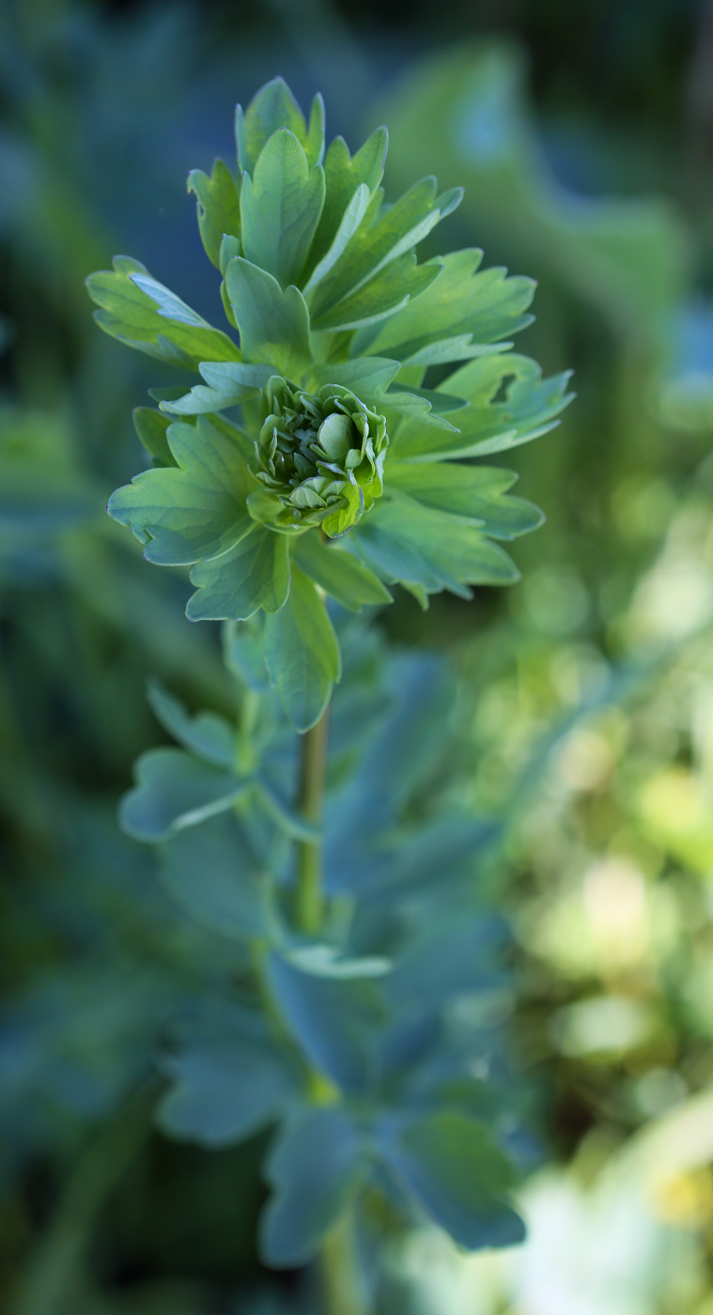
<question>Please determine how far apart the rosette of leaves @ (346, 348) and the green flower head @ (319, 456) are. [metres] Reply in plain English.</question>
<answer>I'd say 0.027m.</answer>
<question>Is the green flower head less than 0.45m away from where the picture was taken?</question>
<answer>yes</answer>
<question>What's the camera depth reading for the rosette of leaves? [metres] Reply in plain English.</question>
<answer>Roughly 0.208m from the viewpoint.</answer>
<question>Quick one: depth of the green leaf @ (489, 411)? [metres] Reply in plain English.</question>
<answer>0.205m or so.</answer>
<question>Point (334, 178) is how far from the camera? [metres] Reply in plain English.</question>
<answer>That's 0.203m.</answer>
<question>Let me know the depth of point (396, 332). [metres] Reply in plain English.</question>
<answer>Point (396, 332) sits about 0.207m away.</answer>
